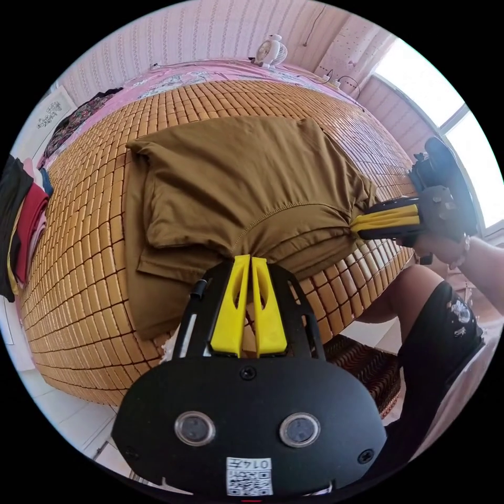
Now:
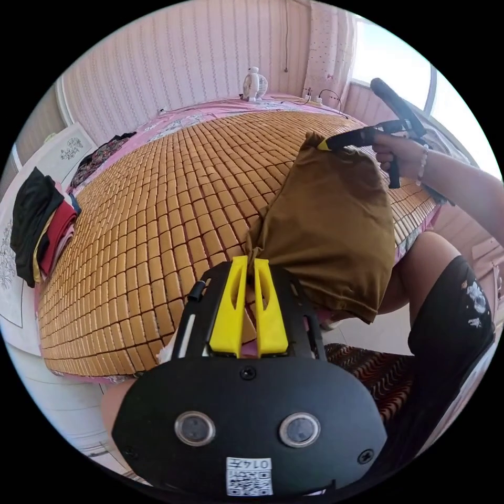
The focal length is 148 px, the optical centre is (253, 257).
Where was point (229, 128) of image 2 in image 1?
[248, 95]
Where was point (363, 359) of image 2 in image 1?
[347, 348]
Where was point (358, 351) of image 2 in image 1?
[342, 339]
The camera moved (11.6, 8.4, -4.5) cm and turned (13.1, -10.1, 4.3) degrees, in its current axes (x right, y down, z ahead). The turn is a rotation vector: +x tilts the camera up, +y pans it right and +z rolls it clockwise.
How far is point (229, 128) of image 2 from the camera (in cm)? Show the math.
Match in image 1: (248, 95)
Lens distortion: too large to triangulate
Depth by eye ≈ 50.7 cm
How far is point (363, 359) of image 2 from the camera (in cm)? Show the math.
Match in image 1: (347, 348)
Lens distortion: too large to triangulate
Depth by eye ≈ 34.1 cm
